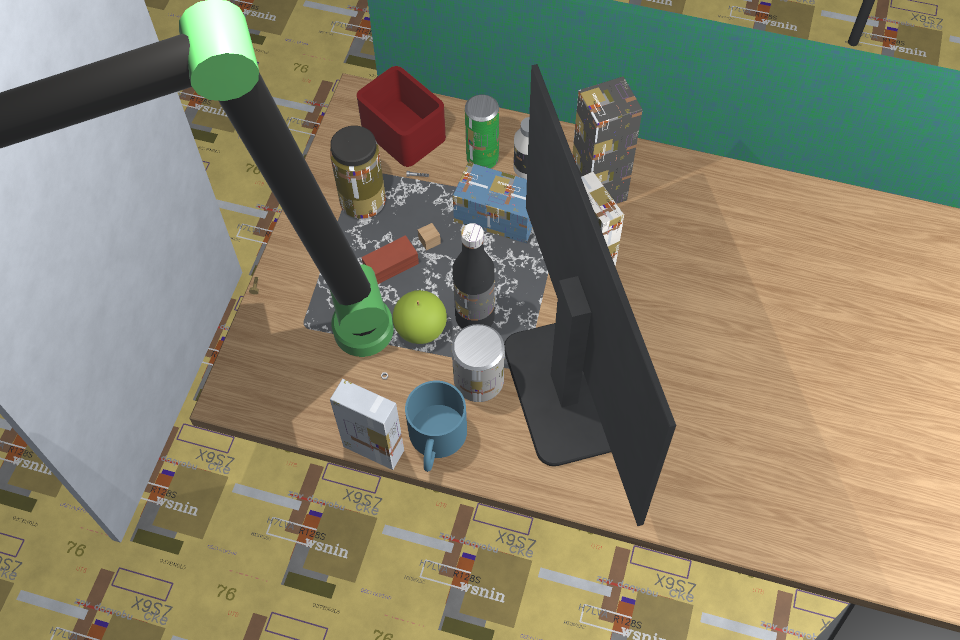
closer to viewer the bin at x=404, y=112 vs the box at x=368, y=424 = The box.
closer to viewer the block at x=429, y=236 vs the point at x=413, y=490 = The block at x=429, y=236.
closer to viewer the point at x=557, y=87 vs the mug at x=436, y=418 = The mug at x=436, y=418.
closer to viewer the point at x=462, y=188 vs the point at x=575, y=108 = The point at x=462, y=188.
